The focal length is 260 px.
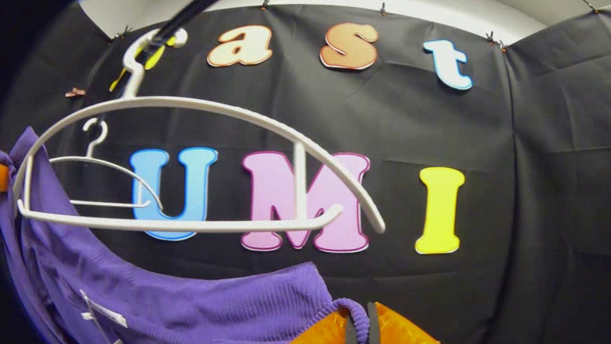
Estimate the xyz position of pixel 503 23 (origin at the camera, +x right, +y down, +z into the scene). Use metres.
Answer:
(1.122, -1.120, 0.918)

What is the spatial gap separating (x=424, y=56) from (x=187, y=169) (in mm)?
895

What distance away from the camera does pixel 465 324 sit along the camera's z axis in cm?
58.7

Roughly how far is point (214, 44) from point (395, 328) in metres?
0.99

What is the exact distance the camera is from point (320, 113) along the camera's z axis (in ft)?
2.32

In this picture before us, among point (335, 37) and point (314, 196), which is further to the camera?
point (335, 37)

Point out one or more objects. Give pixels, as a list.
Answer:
- white hanger (204,161)

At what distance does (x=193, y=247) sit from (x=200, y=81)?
0.58 meters

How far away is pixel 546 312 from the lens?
40.0 centimetres

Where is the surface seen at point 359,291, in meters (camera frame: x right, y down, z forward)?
(0.137, 0.379, 0.617)

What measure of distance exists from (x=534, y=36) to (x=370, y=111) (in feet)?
3.17

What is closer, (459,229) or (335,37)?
(459,229)

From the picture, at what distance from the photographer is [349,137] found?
0.69 metres

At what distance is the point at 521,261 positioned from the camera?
22.88 inches

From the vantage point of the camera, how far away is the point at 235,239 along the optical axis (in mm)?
654

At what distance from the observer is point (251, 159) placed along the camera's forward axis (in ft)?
2.22

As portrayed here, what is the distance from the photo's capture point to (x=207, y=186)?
2.192 feet

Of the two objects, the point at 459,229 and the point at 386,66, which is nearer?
the point at 459,229
